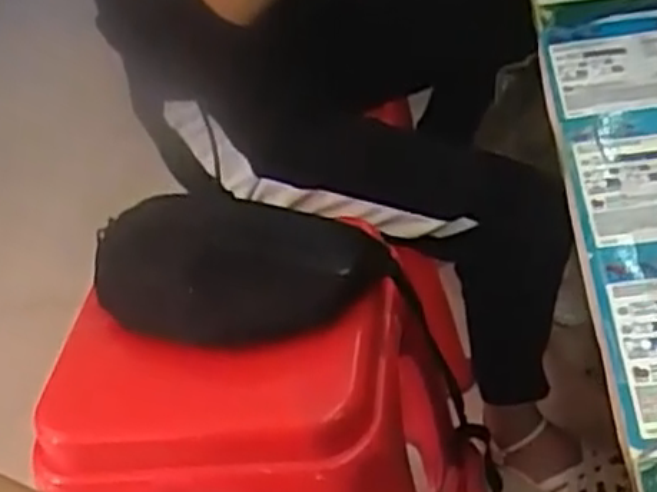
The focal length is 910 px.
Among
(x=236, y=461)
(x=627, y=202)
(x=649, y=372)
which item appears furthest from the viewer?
(x=236, y=461)

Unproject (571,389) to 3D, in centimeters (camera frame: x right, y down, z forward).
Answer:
(36.4, 21.6, 132.6)

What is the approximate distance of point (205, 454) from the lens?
30.65 inches

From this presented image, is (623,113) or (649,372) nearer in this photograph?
(649,372)

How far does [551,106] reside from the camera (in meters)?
0.653

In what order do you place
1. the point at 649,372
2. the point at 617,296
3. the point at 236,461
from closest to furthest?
the point at 649,372
the point at 617,296
the point at 236,461

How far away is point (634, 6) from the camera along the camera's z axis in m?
0.816

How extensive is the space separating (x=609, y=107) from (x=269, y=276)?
35.4 centimetres

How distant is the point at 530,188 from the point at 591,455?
41.0 centimetres

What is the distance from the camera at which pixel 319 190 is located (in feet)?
3.562

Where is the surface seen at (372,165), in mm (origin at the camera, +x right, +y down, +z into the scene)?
(60, -107, 1211)

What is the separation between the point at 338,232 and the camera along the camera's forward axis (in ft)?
2.724

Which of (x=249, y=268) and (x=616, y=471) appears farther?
(x=616, y=471)

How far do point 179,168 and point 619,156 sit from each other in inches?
27.33

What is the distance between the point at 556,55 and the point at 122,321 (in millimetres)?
471

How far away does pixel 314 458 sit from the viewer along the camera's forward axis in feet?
2.480

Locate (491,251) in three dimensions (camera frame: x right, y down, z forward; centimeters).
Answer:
(20.3, 0.6, 111.8)

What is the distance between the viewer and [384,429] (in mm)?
798

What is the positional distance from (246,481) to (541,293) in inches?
22.53

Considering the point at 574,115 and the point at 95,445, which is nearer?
the point at 574,115

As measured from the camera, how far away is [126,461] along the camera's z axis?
0.795m

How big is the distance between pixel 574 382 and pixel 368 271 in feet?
2.075

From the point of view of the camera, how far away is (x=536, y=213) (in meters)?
1.090
